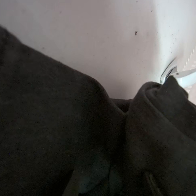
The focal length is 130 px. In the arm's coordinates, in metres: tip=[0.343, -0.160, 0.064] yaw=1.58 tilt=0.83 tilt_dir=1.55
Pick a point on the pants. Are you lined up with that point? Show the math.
Pants: at (21, 119)
Going straight down, the gripper lands at: (92, 162)
Error right in the image ≈ -0.032 m
Error up in the image ≈ 0.048 m
Image right, in the arm's axes = (cos(yaw), sin(yaw)) = (cos(1.58), sin(1.58)) = (-0.009, 1.000)
Image up, in the arm's axes = (-sin(yaw), cos(yaw)) = (-1.000, -0.009)
Move = error right × image right + error up × image up = -0.032 × (-0.009, 1.000) + 0.048 × (-1.000, -0.009) = (-0.048, -0.032) m
New position = tip + move = (0.343, -0.160) + (-0.048, -0.032) = (0.295, -0.192) m
Length of the move = √((-0.048)² + (-0.032)²) = 0.058 m
Lined up (within 0.02 m)? 0.058 ≥ 0.02, so no
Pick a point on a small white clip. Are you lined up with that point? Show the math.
Small white clip: at (188, 76)
Going straight down, the gripper lands at: (92, 162)
Error right in the image ≈ 0.192 m
Error up in the image ≈ 0.021 m
Image right, in the arm's axes = (cos(yaw), sin(yaw)) = (cos(1.58), sin(1.58)) = (-0.009, 1.000)
Image up, in the arm's axes = (-sin(yaw), cos(yaw)) = (-1.000, -0.009)
Move = error right × image right + error up × image up = 0.192 × (-0.009, 1.000) + 0.021 × (-1.000, -0.009) = (-0.023, 0.192) m
New position = tip + move = (0.343, -0.160) + (-0.023, 0.192) = (0.320, 0.032) m
Length of the move = √((-0.023)² + 0.192²) = 0.193 m
Lined up (within 0.02 m)? 0.193 ≥ 0.02, so no
